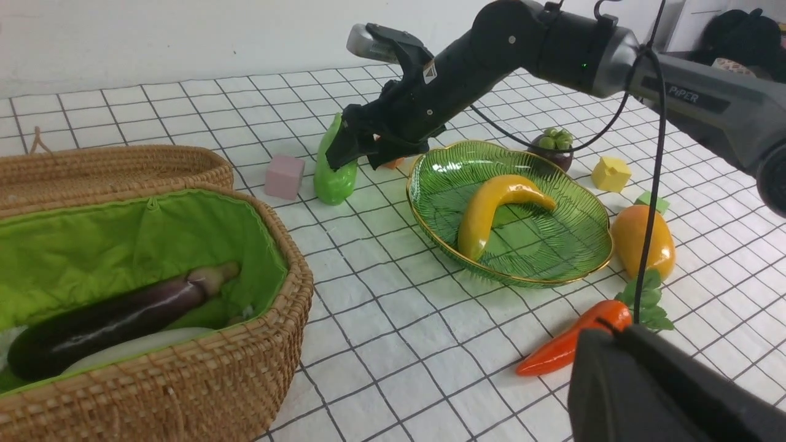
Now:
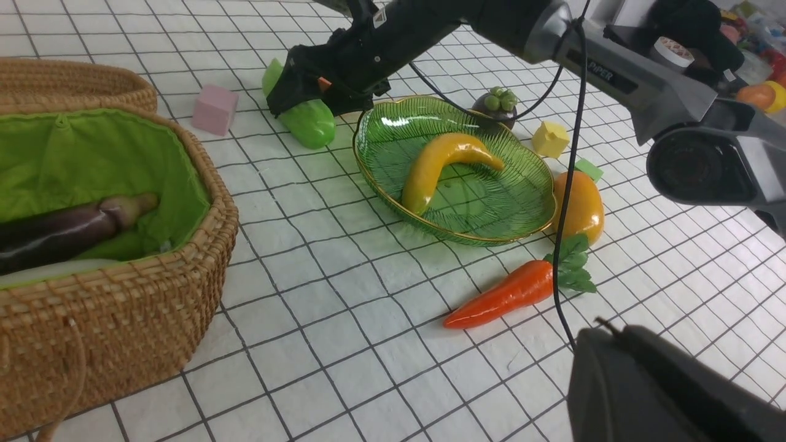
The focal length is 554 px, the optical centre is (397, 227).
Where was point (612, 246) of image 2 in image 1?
[686, 279]
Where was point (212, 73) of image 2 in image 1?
[279, 143]
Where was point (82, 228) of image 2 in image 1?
[173, 300]
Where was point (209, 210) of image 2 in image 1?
[287, 276]
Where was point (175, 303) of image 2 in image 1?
[261, 367]
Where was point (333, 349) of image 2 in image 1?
[408, 402]
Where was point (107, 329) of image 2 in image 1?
[201, 395]
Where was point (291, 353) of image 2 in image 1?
[369, 408]
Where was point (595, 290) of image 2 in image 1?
[673, 326]
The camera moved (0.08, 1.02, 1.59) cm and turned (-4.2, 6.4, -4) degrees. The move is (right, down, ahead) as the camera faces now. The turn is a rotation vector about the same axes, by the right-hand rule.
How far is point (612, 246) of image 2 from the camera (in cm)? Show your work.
Match in image 1: (686, 279)
Lens distortion: small
Without the rotation = (686, 279) rotated by (4.2, -6.4, 4) degrees = (607, 254)
Disparity in y = 254 − 246 = 8 px, too small to triangulate
Estimated depth ≈ 71.4 cm
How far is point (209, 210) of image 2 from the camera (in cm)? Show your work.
Match in image 1: (287, 276)
Lens distortion: small
Without the rotation = (287, 276) rotated by (4.2, -6.4, 4) degrees = (220, 226)
Disparity in y = 226 − 210 = 16 px
Pixels from centre = 226 − 227 = -1 px
Depth = (focal length × move down − pixels from centre × move ahead) / disparity = (554 × 1.02 − (-1) × 1.59) / 16 = (565.08 − (-1.59)) / 16 = 566.67 / 16 = 35.4 cm
